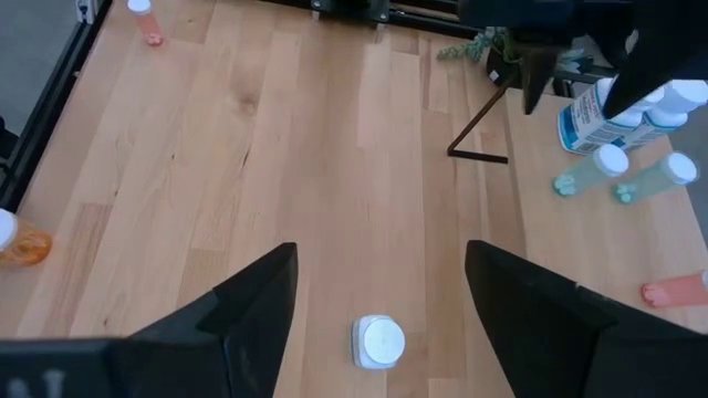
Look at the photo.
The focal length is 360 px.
the white bottle at x=379, y=339 forward separation from fingertips along the approach axis	6 inches
